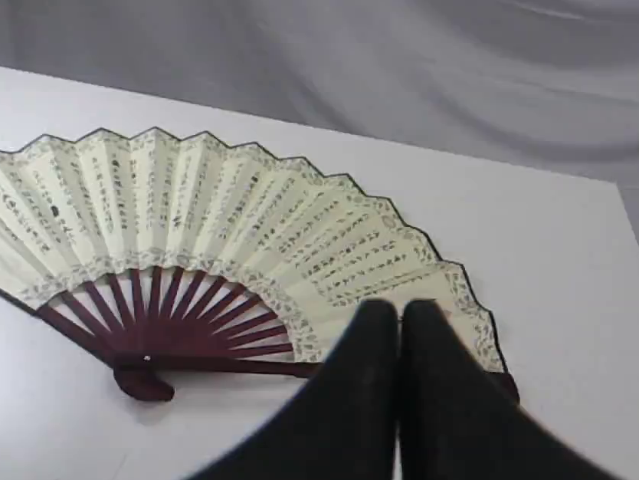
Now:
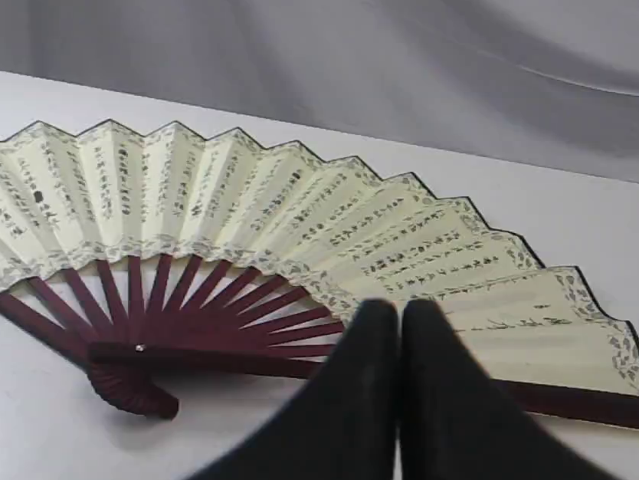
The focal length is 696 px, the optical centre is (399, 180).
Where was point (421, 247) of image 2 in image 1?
[348, 249]
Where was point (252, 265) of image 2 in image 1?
[220, 274]
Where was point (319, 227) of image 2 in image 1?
[272, 232]
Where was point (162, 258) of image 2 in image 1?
[154, 269]
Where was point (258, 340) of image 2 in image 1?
[226, 344]
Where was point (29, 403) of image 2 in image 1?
[76, 392]
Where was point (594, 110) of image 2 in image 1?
[534, 39]
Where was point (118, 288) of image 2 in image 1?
[125, 298]
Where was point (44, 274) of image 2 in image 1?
[70, 287]
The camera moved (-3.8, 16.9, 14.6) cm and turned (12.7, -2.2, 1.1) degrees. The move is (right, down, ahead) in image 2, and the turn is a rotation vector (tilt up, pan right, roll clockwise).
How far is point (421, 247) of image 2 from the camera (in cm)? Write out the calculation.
Match in image 1: (348, 249)
Lens distortion: small
Corrected for the turn = (348, 249) rotated by (-12.7, 2.2, -1.1) degrees = (376, 411)
Shift in y = 411 - 247 = 164 px
Pixels from centre = 411 - 180 = 231 px
Depth = (focal length × move down - pixels from centre × move ahead) / shift = (696 × 16.9 - 231 × 14.6) / 164 = (11762.4 - 3372.6) / 164 = 8389.8 / 164 = 51.2 cm
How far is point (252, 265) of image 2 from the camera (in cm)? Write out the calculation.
Match in image 1: (220, 274)
Lens distortion: small
Corrected for the turn = (220, 274) rotated by (-12.7, 2.2, -1.1) degrees = (242, 440)
Shift in y = 440 - 265 = 175 px
Pixels from centre = 440 - 180 = 260 px
Depth = (focal length × move down - pixels from centre × move ahead) / shift = (696 × 16.9 - 260 × 14.6) / 175 = (11762.4 - 3796) / 175 = 7966.4 / 175 = 45.5 cm
